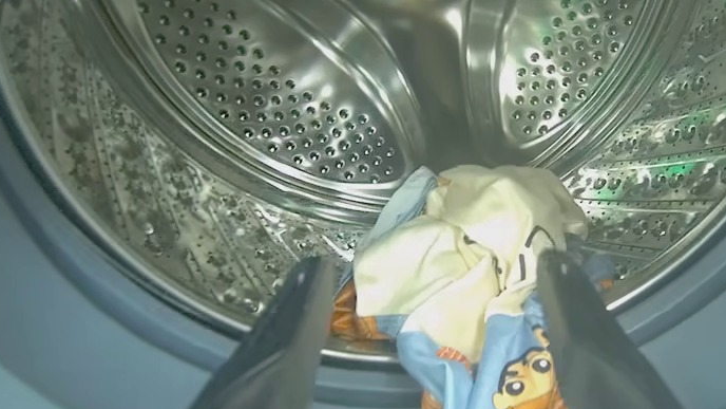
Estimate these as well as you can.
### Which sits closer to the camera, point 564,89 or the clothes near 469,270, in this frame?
clothes near 469,270

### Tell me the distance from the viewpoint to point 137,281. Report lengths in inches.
9.4

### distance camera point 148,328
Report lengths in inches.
9.0

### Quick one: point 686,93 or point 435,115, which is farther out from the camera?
point 435,115

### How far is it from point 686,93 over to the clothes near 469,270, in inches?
11.5

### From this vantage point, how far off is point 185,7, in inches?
17.9

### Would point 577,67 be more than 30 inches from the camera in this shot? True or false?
False.

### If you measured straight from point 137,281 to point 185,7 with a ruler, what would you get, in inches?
11.8

